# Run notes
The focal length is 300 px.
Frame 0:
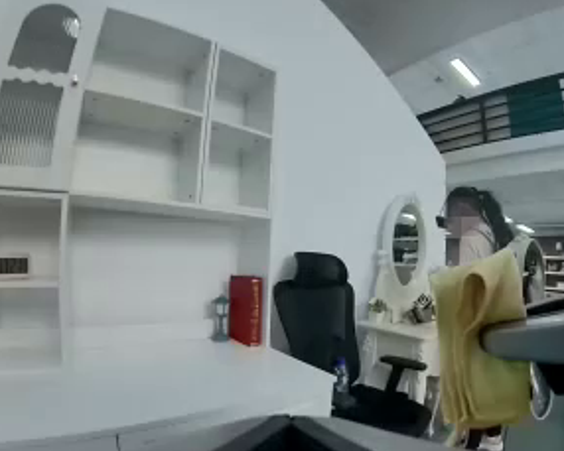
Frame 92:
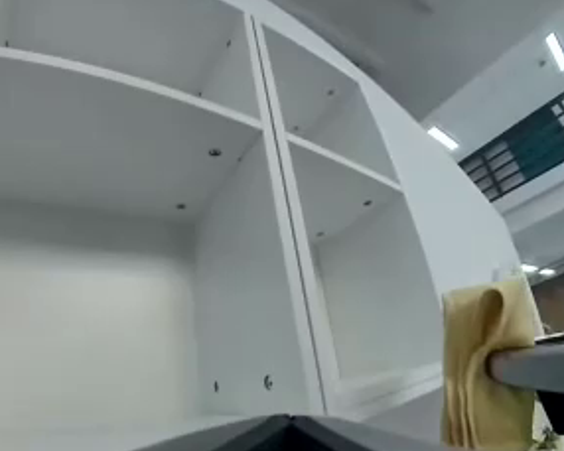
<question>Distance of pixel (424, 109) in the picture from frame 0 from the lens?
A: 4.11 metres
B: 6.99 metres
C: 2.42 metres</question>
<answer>A</answer>
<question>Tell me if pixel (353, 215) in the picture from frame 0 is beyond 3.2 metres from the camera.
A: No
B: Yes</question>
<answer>A</answer>
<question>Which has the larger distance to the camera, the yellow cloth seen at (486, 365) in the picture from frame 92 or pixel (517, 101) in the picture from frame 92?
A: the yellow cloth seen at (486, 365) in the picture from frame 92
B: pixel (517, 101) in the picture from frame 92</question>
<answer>B</answer>
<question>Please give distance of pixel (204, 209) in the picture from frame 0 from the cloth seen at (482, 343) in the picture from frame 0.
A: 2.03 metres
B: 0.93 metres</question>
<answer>B</answer>
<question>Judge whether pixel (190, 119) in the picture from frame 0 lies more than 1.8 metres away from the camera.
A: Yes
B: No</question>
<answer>B</answer>
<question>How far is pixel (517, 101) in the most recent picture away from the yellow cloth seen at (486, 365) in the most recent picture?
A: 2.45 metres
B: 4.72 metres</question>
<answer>B</answer>
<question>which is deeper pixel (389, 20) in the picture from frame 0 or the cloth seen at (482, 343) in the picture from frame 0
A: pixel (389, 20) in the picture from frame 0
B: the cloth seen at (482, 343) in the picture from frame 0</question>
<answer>A</answer>
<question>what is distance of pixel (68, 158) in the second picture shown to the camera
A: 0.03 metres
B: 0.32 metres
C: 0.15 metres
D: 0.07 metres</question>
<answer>B</answer>
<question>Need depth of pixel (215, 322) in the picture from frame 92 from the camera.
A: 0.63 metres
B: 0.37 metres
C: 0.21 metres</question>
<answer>B</answer>
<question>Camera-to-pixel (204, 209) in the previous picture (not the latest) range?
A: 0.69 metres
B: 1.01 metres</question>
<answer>B</answer>
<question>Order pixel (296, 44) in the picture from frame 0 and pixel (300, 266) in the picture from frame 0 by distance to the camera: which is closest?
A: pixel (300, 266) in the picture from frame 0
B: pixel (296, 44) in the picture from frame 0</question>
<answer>A</answer>
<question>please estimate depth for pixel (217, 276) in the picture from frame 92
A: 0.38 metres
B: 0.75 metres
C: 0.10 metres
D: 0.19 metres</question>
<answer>A</answer>
